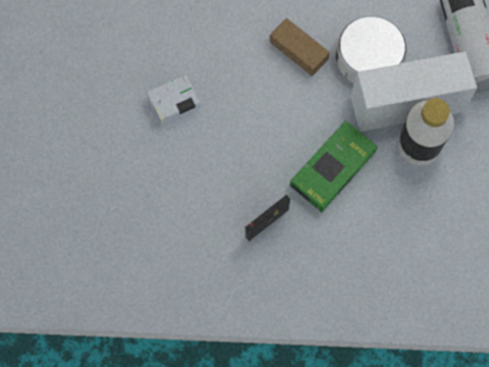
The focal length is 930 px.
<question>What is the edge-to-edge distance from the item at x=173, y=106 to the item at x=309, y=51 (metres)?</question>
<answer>0.115 m</answer>
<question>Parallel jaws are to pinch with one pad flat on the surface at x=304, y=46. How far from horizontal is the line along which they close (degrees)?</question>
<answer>90°</answer>
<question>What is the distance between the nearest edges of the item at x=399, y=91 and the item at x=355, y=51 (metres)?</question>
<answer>0.004 m</answer>
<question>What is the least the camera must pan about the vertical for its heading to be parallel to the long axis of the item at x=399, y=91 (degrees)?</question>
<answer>81°</answer>
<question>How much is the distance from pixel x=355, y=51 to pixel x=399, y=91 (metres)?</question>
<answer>0.093 m</answer>
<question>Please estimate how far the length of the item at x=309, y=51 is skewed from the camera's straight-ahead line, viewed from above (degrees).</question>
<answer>46°</answer>
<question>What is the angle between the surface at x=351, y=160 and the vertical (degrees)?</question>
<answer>90°</answer>
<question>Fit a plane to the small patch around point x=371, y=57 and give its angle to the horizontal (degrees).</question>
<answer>0°</answer>
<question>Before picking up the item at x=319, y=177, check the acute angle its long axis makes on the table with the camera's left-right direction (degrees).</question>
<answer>48°</answer>
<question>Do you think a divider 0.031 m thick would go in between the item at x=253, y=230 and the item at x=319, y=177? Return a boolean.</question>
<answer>False</answer>
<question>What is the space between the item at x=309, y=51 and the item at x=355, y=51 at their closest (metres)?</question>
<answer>0.009 m</answer>
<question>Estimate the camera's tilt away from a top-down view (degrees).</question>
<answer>17°</answer>
